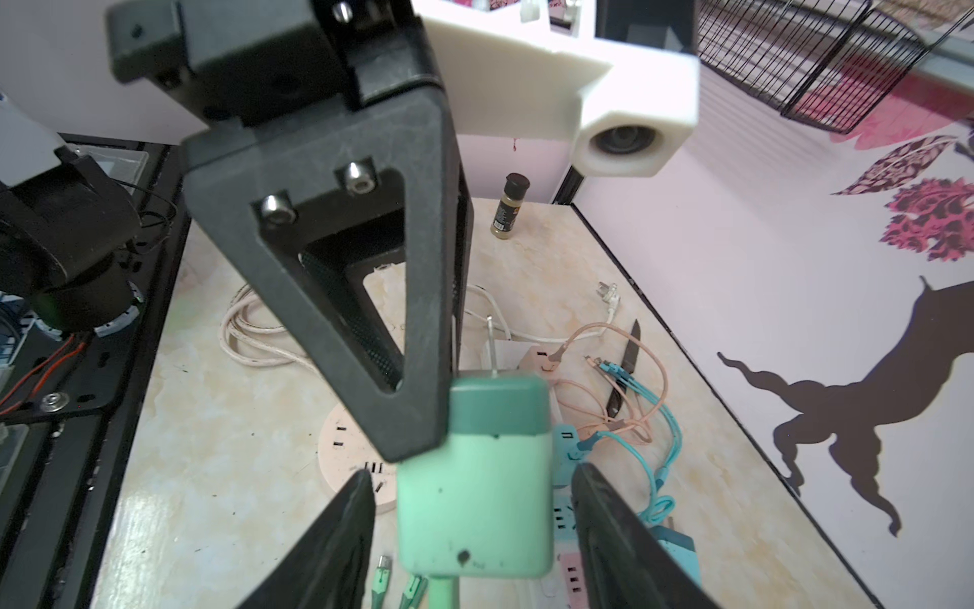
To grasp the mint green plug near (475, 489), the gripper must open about 3.7cm.
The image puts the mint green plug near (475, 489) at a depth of 8.1cm.
